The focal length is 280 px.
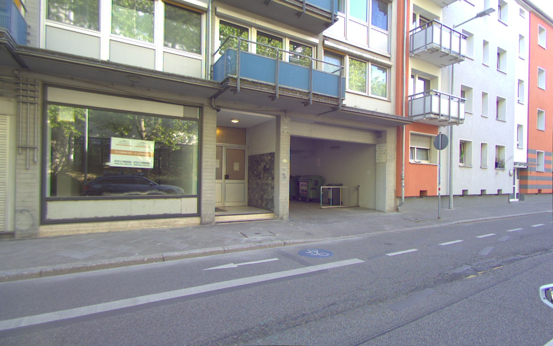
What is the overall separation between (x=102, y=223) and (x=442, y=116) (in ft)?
42.6

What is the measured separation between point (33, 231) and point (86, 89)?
3.32m

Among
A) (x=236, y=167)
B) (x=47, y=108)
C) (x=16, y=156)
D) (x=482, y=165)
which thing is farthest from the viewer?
(x=482, y=165)

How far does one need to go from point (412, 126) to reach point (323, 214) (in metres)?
6.01

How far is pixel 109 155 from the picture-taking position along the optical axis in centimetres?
710

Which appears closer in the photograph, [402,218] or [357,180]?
[402,218]

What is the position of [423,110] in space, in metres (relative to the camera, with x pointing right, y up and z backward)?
(5.99, 2.56, -11.76)

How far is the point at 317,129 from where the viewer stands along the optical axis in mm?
10923

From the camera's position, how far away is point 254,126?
36.2ft

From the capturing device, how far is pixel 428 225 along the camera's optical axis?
9560 millimetres

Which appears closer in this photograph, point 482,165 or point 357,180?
point 357,180

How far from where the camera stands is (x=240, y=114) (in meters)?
9.45

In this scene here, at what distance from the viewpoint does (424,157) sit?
14.0 metres

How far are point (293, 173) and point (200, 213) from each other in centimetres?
1086

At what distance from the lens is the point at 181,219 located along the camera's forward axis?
26.0 feet

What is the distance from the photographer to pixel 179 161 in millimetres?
10083

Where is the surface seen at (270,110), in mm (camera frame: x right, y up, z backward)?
(-256, 2033, -9274)

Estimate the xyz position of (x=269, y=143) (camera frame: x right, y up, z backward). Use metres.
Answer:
(-0.33, 1.07, -9.92)

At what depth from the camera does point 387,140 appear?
478 inches

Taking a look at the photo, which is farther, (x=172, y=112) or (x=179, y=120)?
(x=179, y=120)

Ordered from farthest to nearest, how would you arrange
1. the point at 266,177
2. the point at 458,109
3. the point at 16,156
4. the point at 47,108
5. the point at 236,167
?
the point at 458,109, the point at 236,167, the point at 266,177, the point at 47,108, the point at 16,156

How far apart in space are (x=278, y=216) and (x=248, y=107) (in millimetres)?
3535

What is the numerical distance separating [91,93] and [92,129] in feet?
25.3
